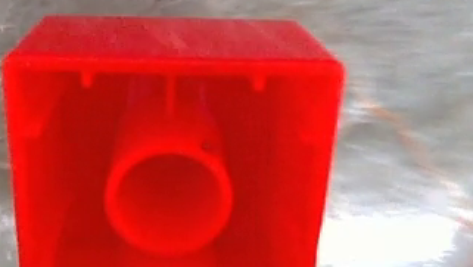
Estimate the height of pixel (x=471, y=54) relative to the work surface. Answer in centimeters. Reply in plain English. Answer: Relative to the work surface, the height of pixel (x=471, y=54) is 0.0 centimetres.
